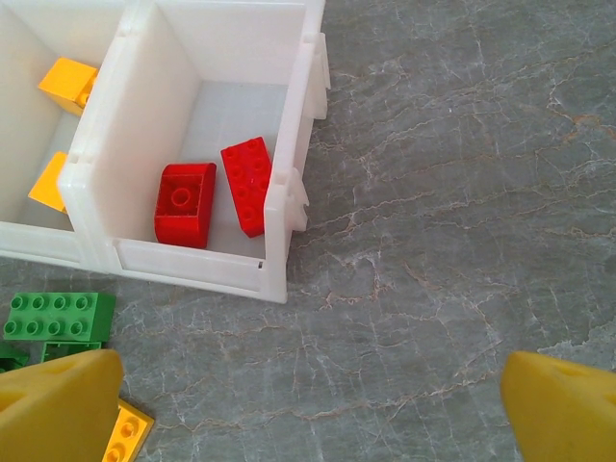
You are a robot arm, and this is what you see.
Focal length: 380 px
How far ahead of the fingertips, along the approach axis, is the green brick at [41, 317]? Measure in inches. 5.1 in
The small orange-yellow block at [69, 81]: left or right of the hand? left
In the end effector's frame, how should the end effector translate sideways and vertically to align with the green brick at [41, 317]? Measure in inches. left 7.1 in; down 3.5 in
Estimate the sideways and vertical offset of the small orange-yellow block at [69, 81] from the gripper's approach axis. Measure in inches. left 7.4 in; up 1.9 in
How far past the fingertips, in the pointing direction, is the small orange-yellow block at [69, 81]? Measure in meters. 0.240 m
